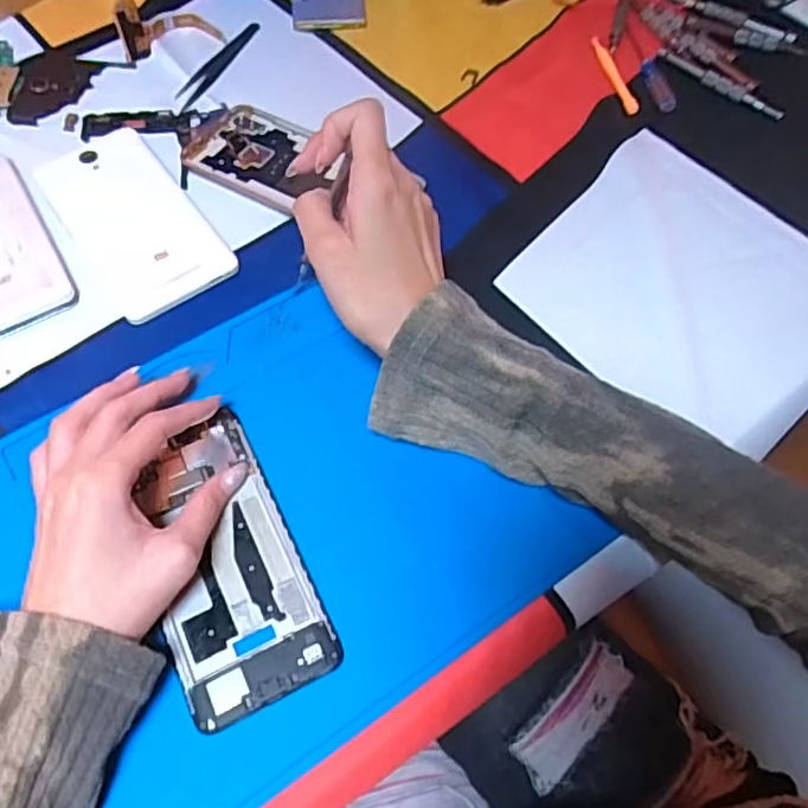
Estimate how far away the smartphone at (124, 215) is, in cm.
44.1
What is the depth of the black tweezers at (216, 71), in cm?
52.6
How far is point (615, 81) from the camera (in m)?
0.512
